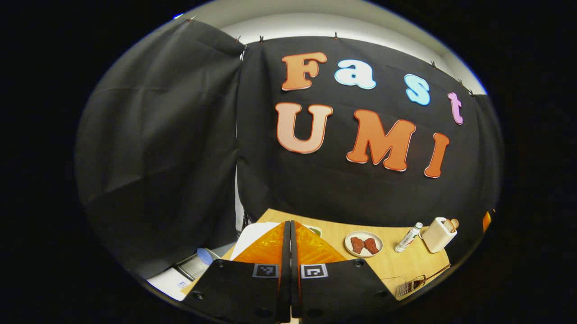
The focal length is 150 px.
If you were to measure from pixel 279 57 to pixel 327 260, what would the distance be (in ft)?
3.65

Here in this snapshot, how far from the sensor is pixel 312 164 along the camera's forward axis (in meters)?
0.82

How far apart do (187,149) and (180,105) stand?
25.1 centimetres

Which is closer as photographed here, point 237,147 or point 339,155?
point 339,155

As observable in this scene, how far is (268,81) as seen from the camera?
0.81 meters

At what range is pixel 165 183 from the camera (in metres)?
0.48

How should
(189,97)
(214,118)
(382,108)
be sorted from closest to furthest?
(189,97) < (382,108) < (214,118)

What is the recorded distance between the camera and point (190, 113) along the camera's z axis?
55.2cm

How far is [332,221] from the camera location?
841 millimetres

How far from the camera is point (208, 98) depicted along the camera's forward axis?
0.63 meters

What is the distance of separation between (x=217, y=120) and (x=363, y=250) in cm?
109.2

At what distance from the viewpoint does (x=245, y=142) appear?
948 mm

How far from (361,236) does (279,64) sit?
1.26 meters

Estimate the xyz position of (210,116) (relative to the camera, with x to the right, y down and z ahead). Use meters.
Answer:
(-0.442, -0.305, 0.688)

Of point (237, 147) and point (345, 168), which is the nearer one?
point (345, 168)

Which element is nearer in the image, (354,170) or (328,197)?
(354,170)

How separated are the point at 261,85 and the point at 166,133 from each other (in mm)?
682

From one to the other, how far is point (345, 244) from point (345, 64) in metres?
1.08

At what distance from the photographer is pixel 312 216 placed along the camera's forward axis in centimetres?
89.3

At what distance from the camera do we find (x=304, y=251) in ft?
0.30

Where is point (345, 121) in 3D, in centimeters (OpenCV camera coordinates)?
(30.0, -25.5, 68.7)

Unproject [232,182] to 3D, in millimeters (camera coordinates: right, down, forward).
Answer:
(-412, 156, 994)

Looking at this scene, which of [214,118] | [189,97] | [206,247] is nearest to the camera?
[189,97]
